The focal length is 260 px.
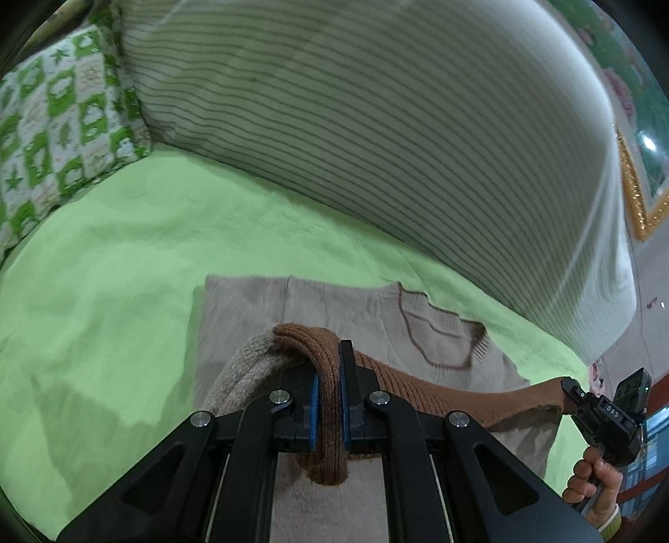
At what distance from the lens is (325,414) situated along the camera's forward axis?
0.290ft

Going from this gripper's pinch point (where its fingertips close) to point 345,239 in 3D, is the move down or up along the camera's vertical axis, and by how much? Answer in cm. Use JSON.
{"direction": "up", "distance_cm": 7.8}

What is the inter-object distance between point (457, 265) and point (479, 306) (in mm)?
69

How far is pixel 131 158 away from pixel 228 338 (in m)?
0.225

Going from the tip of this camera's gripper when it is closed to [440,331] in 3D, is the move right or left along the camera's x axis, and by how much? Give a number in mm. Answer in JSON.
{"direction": "right", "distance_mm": 125}

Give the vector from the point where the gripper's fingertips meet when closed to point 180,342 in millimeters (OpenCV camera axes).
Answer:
(-114, 13, 38)

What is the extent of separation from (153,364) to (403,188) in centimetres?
30.4

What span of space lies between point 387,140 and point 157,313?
0.283 metres

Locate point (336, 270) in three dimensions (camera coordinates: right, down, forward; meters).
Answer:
(0.006, -0.009, 0.261)

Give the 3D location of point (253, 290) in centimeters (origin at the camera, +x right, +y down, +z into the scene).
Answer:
(-6.0, 0.8, 19.2)

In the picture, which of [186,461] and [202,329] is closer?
[186,461]

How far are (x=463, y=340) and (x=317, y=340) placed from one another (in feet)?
0.800

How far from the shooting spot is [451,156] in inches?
9.78

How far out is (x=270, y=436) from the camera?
0.203 feet

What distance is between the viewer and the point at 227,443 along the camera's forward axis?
0.062 m

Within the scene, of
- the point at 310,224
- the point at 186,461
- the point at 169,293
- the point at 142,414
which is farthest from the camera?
the point at 310,224

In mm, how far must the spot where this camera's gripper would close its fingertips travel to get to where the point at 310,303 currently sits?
86

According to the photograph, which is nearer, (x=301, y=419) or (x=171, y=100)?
(x=301, y=419)

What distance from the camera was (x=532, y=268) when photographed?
0.288 meters

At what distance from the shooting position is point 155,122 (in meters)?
0.199

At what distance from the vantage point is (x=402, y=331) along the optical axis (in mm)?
253

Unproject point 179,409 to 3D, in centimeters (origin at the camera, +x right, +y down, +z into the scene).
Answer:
(-11.1, 9.5, 14.6)

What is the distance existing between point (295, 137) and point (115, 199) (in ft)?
0.638

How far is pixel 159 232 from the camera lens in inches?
7.38

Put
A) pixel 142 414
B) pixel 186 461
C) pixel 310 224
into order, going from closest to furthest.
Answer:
pixel 186 461 → pixel 142 414 → pixel 310 224

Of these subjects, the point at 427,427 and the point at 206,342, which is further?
the point at 206,342

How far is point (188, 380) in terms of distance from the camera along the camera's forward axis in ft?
0.525
